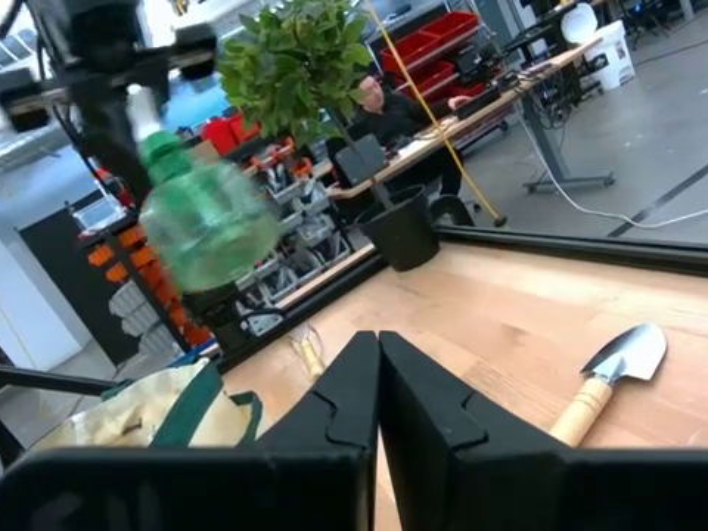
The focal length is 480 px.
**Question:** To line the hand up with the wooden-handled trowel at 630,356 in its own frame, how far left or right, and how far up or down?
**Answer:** 0.201 m right; 0.116 m down

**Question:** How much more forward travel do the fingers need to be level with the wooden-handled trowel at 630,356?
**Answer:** 0.194 m

